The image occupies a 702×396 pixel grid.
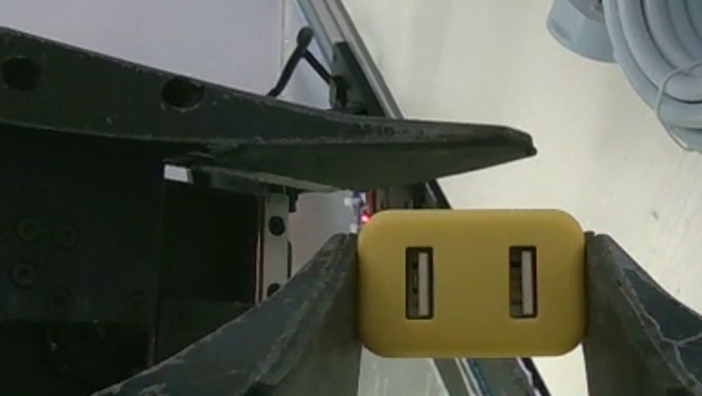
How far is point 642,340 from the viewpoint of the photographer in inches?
3.57

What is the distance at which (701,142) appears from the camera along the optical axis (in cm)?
20.9

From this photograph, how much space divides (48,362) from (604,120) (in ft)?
0.74

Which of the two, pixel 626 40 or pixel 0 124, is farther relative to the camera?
pixel 626 40

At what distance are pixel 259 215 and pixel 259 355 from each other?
5.59 inches

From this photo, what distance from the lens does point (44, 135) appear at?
18.5 cm

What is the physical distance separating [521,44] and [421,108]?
0.15 m

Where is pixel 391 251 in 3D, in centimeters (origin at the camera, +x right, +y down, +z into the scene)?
(0.8, 0.9, 13.7)

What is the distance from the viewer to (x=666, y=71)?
0.716 ft

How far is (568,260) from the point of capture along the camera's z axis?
0.13 metres

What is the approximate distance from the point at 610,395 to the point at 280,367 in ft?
0.17

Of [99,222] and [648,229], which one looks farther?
[648,229]

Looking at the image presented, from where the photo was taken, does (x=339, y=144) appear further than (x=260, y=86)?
No

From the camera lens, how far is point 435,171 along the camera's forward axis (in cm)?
19.6

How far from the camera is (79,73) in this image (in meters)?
0.18

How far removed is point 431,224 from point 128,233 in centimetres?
8.8

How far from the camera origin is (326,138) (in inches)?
7.16

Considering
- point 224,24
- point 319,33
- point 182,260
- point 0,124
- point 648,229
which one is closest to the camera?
point 0,124

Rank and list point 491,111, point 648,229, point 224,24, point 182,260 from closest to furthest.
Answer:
1. point 182,260
2. point 648,229
3. point 491,111
4. point 224,24

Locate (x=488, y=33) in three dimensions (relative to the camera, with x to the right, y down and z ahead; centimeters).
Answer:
(7.4, -8.8, 41.1)

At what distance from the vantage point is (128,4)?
0.84m

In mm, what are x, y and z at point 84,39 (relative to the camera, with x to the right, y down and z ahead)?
(-268, -165, 856)

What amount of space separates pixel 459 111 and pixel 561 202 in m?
0.12
